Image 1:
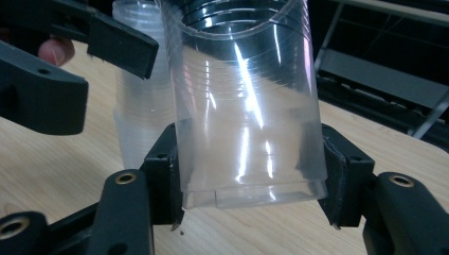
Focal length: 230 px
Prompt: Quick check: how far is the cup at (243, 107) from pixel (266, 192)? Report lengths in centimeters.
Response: ~2.7 cm

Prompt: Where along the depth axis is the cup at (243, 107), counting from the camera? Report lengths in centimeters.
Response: ~7.1 cm

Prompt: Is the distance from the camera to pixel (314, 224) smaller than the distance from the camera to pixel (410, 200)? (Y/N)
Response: N

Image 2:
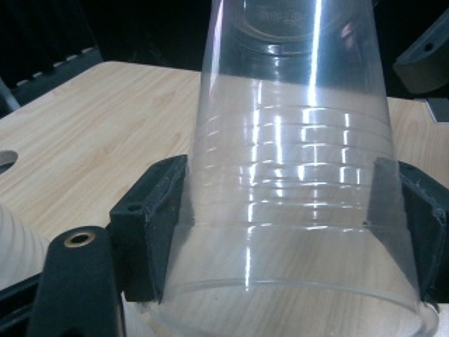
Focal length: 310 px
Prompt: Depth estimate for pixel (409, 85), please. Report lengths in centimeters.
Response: ~11.1 cm

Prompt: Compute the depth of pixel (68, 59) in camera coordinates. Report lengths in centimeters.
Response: ~219.8 cm

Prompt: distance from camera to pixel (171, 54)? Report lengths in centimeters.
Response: ~132.4 cm

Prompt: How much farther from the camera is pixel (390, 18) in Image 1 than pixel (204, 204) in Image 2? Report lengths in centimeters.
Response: 134.8 cm

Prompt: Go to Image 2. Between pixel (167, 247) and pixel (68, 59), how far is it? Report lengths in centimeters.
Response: ~248.9 cm

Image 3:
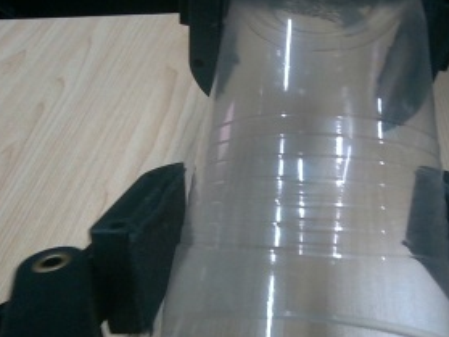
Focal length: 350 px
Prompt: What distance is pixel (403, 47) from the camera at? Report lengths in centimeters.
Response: ~8.3 cm

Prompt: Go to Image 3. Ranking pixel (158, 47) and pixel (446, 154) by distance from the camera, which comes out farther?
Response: pixel (158, 47)

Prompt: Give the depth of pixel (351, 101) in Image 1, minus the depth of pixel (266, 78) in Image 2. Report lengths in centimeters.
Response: 176.4 cm

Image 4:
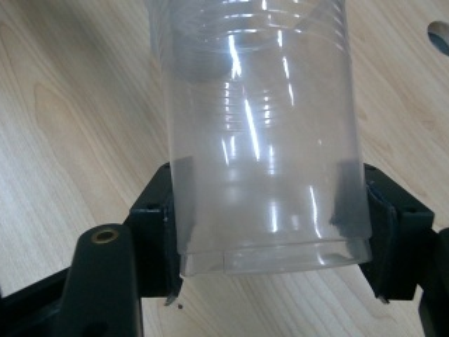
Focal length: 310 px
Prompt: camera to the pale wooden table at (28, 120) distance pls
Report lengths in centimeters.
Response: ~21.4 cm

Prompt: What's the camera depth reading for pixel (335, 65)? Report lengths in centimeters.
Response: ~7.9 cm

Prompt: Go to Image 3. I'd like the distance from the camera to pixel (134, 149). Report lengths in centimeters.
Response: ~25.6 cm

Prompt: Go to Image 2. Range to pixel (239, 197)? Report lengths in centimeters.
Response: ~6.8 cm

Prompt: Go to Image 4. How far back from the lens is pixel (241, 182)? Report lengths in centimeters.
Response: ~7.4 cm

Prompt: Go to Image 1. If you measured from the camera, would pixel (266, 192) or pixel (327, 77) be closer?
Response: pixel (266, 192)

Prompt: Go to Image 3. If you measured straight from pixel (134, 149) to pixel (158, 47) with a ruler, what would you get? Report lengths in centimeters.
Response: ~12.8 cm

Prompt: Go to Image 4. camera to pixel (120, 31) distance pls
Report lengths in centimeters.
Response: ~25.0 cm

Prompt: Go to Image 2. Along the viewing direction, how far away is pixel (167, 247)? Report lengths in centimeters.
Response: ~8.1 cm

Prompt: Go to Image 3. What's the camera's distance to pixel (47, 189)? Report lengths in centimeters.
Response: ~24.6 cm

